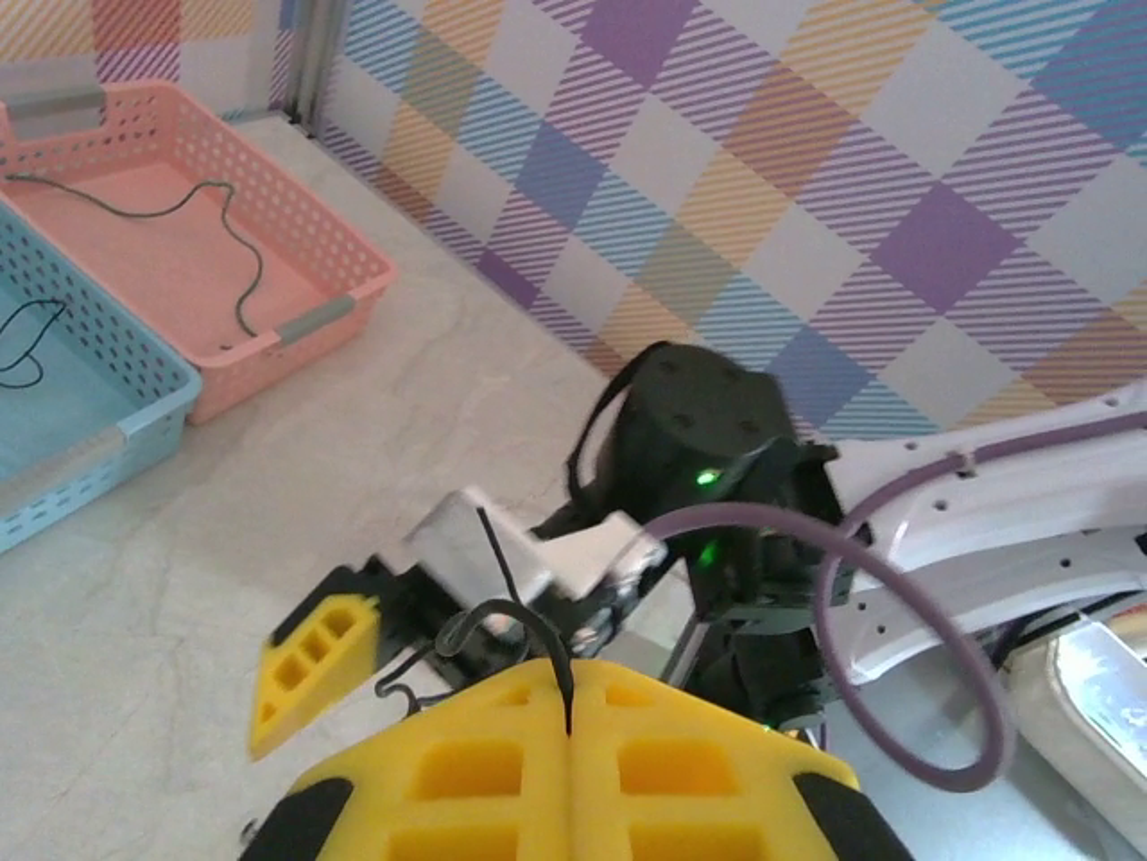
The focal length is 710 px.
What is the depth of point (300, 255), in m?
0.665
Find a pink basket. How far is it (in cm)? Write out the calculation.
Pixel: (172, 268)
Edge pixels: (84, 91), (308, 362)
Span in the image = √((308 - 84)² + (362 - 91)²) = 352 px
Actual span ≈ 29.4 cm
Distance = focal length · actual span / span in the image = 710 · 29.4 / 352 = 59.3 cm
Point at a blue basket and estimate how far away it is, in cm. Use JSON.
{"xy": [110, 404], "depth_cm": 51.3}
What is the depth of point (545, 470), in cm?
66.5
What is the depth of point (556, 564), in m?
0.207
